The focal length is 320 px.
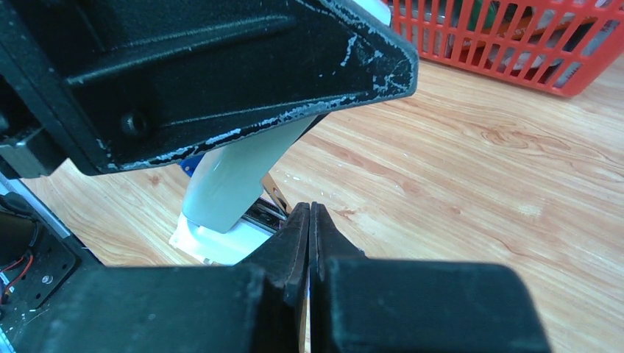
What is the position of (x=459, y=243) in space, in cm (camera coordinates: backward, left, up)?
(-30.3, -14.5, -6.6)

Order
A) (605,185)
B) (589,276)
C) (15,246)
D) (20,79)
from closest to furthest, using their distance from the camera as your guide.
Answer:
1. (20,79)
2. (589,276)
3. (605,185)
4. (15,246)

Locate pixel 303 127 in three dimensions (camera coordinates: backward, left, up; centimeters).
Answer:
(-9.9, 0.2, 1.5)

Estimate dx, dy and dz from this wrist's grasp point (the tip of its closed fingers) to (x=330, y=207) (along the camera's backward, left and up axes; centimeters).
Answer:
(-20.0, -3.0, -1.9)

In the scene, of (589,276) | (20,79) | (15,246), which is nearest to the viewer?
(20,79)

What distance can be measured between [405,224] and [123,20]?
30.2 centimetres

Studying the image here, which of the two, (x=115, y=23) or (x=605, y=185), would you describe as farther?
(x=605, y=185)

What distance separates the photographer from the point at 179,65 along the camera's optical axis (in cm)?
7.5

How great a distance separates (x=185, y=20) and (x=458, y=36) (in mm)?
351

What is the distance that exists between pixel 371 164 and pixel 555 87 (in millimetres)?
209

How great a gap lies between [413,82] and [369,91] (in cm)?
1.1

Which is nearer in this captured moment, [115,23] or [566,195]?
[115,23]

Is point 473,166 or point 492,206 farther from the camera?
point 473,166

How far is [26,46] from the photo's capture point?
0.192ft

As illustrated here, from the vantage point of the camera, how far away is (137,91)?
78 mm

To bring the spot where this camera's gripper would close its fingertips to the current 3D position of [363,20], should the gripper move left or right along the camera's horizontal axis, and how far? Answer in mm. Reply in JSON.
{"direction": "right", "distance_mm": 18}

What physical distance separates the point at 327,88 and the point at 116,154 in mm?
54

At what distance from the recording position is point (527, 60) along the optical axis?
32.1 centimetres

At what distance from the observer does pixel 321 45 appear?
7.4cm

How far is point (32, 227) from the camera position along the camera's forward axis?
0.405 m

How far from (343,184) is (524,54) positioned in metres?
0.230

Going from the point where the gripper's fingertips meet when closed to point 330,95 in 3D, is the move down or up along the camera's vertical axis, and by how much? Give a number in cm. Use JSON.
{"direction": "up", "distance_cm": 3.9}

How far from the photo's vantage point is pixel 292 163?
38.7 cm

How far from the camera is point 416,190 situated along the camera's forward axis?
13.26 inches

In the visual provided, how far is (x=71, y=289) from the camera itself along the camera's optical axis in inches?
1.30

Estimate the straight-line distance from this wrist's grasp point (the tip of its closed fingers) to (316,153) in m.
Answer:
0.241

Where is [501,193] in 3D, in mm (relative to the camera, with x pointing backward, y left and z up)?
(-315, -194, -18)
